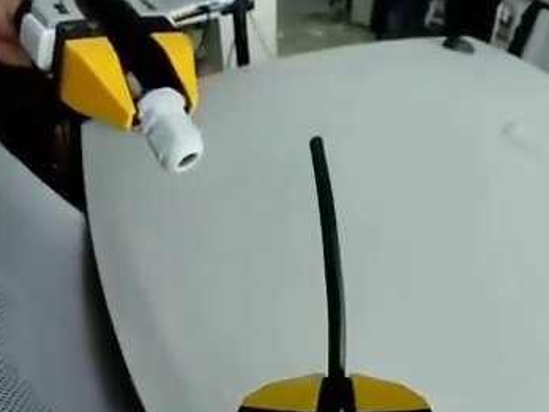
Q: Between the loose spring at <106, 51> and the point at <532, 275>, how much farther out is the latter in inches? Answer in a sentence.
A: I can't find the loose spring in this picture.
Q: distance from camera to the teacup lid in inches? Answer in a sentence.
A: I can't tell, because I don't see any teacup lid.
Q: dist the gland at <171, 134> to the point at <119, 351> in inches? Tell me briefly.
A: Somewhere around 8.2 inches.
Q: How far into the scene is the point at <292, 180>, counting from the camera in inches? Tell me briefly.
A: Looks like 14.2 inches.
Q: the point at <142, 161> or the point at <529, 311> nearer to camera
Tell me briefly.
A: Looks like the point at <529, 311>.
